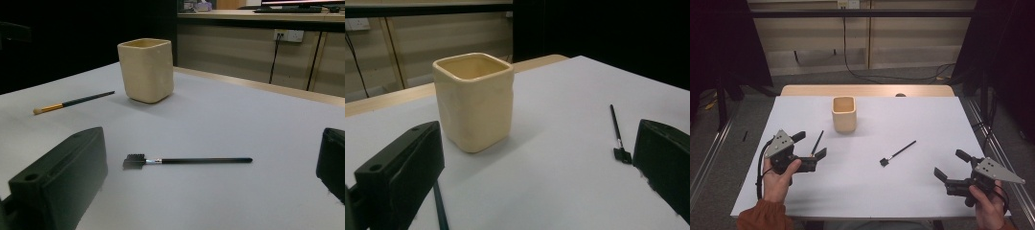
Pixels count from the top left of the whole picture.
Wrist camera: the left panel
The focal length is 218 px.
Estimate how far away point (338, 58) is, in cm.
127.1
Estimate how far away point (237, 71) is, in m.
1.616
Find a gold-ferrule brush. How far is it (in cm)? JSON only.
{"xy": [72, 103], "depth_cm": 44.0}
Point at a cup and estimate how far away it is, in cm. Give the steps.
Location: (147, 70)
Edges: (122, 73), (173, 69)
Apparent span = √((173 − 122)² + (73 − 69)²) = 51 px
True span ≈ 9.8 cm
Distance from the camera = focal length × true span ÷ apparent span = 218 × 9.8 ÷ 51 = 41.9 cm
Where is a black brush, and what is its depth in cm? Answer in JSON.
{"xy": [190, 161], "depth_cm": 27.6}
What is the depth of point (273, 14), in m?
1.192
